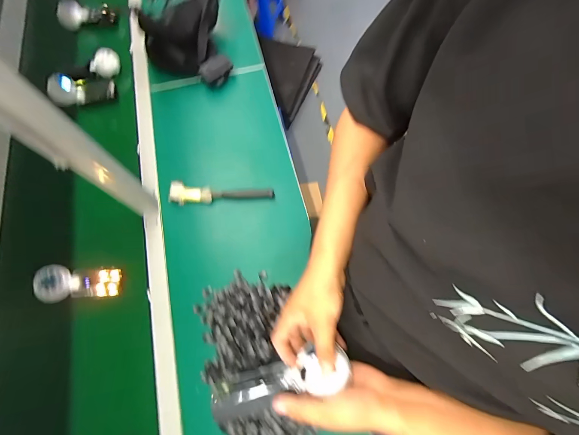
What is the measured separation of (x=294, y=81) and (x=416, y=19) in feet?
4.818

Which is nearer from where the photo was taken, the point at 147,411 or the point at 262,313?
the point at 262,313

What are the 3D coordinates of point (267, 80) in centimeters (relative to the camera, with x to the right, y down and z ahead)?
(-6.6, -40.8, 84.0)

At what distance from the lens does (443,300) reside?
0.735 ft

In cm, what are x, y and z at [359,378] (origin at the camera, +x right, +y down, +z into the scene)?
(8.4, 19.3, 33.9)

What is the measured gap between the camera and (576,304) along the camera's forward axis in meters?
0.151

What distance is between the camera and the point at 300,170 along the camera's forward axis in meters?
1.452

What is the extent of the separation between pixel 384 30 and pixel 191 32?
2.304 feet

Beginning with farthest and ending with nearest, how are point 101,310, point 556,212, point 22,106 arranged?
point 101,310 > point 22,106 > point 556,212

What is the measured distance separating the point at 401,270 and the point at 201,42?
882 mm

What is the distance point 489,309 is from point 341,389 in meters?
0.203

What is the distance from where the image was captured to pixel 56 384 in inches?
28.12

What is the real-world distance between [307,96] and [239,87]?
900mm

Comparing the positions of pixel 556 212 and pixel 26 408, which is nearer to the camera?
pixel 556 212

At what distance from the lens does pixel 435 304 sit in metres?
0.229

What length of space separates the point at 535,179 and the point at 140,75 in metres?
0.923

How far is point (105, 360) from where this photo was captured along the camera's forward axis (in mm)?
784

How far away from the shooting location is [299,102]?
160.1 centimetres

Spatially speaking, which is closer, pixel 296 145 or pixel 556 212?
pixel 556 212

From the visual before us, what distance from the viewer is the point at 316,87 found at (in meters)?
1.668

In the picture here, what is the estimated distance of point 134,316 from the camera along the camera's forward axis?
875mm

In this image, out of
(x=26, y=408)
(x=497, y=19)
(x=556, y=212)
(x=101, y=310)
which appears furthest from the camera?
(x=101, y=310)

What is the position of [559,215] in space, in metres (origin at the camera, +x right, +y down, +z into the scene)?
(0.145, -0.001, 0.151)
